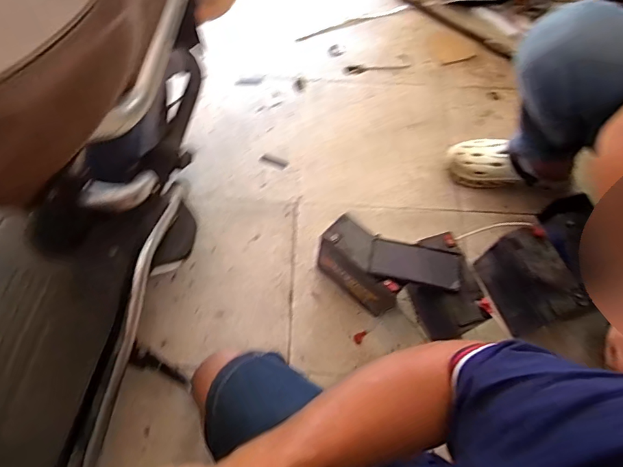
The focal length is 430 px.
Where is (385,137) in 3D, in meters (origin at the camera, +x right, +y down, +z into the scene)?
(0.196, -0.257, 1.171)

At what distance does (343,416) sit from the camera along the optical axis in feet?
1.20

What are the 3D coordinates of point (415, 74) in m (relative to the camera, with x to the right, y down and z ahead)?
(0.294, -0.451, 1.257)

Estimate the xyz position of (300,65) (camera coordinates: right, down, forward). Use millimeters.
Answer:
(-35, -511, 1316)

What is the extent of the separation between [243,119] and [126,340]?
714 millimetres

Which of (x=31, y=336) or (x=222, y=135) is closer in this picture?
(x=31, y=336)

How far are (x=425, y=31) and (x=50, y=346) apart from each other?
1.29 m

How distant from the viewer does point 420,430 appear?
14.77 inches

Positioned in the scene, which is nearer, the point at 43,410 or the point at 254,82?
the point at 43,410

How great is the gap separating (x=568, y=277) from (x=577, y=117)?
11.53 inches

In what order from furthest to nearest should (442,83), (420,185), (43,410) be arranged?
(442,83), (420,185), (43,410)

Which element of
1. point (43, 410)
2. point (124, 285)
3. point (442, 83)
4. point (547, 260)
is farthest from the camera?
point (442, 83)

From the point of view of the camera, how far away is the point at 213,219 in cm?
100.5

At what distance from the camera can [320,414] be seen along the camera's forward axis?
1.199 ft

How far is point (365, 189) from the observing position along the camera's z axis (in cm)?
111.4

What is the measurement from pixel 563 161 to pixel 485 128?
0.28 metres

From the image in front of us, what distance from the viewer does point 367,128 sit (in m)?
1.17

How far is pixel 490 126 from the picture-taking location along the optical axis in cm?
120.3

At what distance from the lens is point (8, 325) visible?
1.915ft

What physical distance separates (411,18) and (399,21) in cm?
4.4

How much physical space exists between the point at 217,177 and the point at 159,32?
0.49 m

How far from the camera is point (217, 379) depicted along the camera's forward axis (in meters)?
0.70

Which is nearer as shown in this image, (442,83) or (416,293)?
(416,293)
